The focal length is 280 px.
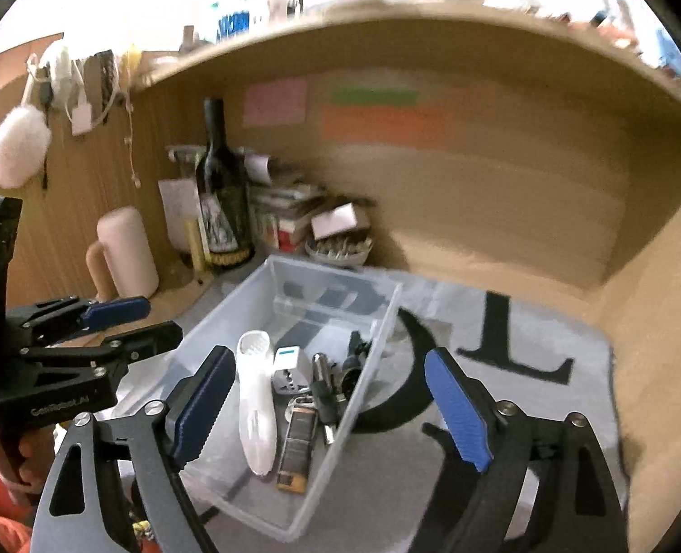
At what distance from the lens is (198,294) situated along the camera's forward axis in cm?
41.7

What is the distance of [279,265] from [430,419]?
0.245 meters

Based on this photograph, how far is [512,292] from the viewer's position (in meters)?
0.413

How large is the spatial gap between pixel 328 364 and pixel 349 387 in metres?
0.043

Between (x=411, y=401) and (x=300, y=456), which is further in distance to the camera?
(x=411, y=401)

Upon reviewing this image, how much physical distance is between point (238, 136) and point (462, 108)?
43.7 centimetres

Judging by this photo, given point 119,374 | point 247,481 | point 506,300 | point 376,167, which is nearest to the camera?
point 119,374

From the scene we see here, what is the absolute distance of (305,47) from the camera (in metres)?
0.234

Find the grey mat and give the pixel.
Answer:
(541, 410)

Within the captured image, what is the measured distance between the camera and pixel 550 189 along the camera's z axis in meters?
0.313

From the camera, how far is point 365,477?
0.186 m

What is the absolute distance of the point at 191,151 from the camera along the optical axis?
0.385 metres

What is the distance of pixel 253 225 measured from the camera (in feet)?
1.405

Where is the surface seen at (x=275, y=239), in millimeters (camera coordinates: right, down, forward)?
(-105, -60, 441)

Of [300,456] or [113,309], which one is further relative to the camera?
[300,456]

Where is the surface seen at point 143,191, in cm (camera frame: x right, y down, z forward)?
(-35.3, -15.4, 39.3)

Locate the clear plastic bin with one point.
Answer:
(384, 323)

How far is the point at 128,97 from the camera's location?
28.6 cm

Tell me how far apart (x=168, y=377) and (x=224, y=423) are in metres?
0.095
